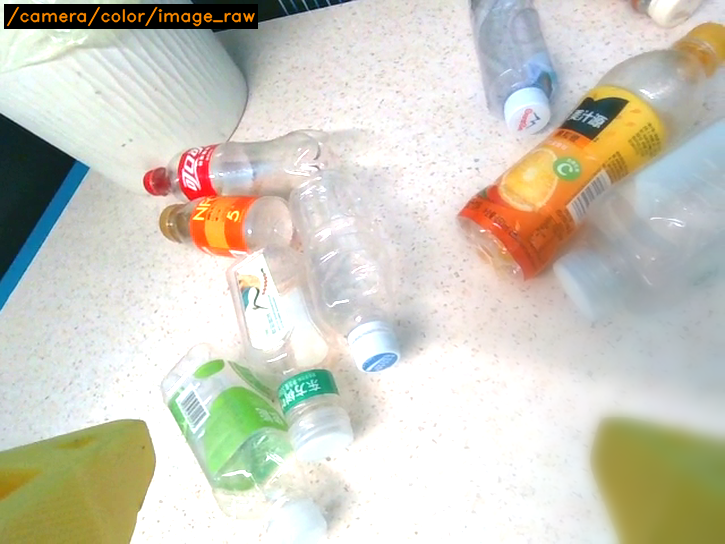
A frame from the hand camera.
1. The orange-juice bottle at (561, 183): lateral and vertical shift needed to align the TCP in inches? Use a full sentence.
In the wrist camera view, aligning the jaws with the orange-juice bottle at (561, 183) takes a move of 4.6 inches right and 0.2 inches up.
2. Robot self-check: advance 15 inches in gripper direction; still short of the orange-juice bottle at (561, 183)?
no
